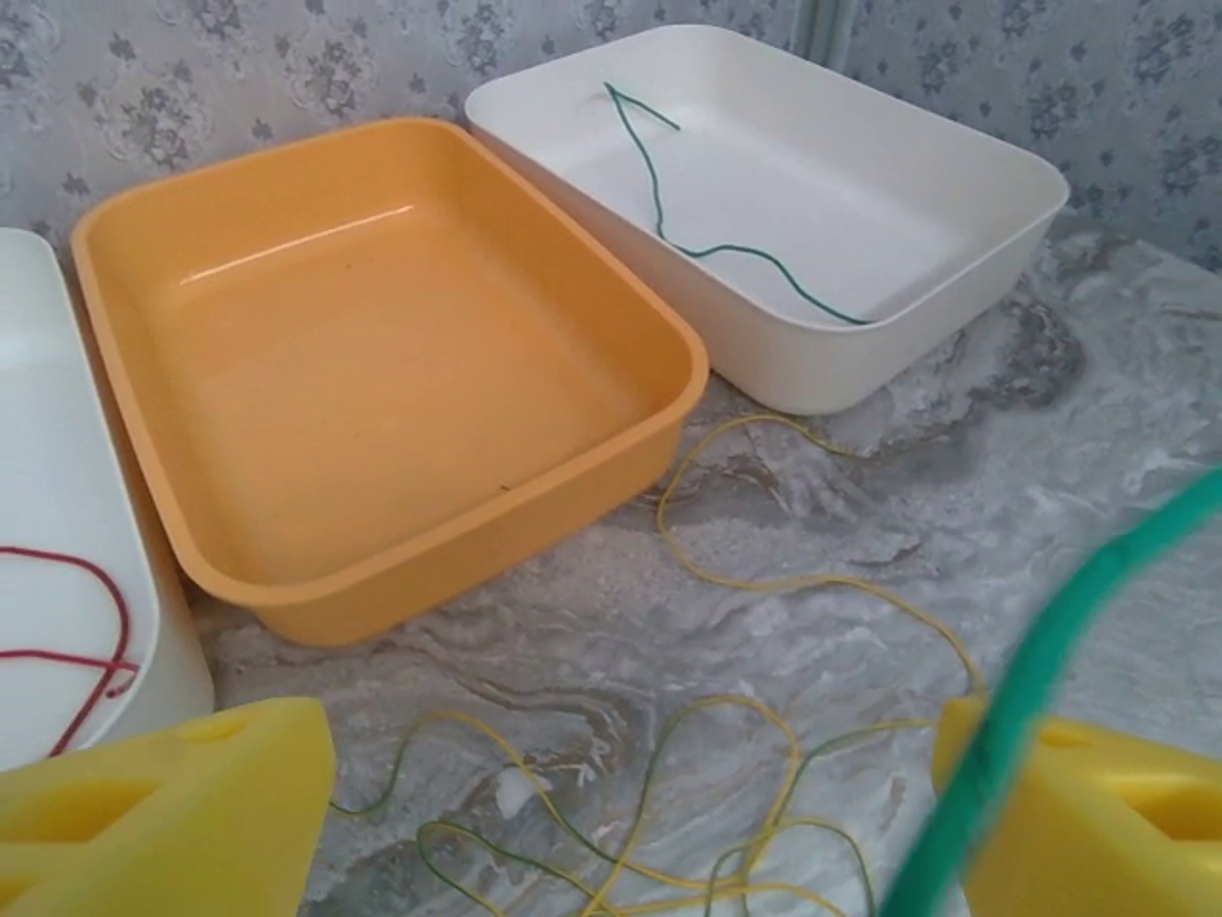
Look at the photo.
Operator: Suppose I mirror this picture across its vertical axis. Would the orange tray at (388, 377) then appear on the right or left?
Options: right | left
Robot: right
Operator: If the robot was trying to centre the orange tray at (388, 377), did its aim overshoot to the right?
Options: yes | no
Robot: yes
